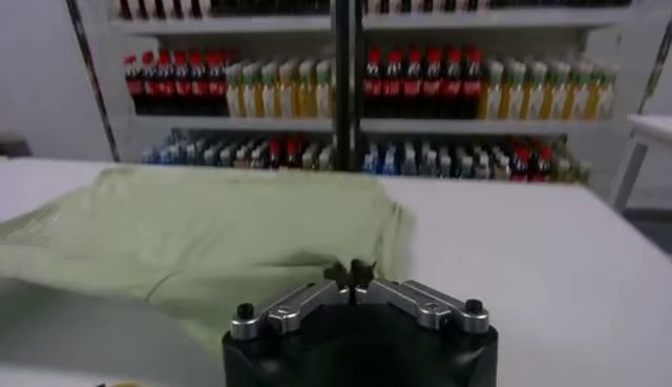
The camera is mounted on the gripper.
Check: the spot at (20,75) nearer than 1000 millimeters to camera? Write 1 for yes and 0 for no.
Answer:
0
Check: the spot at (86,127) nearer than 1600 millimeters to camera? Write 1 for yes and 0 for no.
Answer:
0
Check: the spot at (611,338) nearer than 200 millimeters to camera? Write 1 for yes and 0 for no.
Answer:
0
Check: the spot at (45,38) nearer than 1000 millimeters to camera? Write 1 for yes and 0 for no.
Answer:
0
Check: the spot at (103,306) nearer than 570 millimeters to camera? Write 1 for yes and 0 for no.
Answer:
1
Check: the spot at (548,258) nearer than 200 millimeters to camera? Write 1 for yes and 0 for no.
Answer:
0
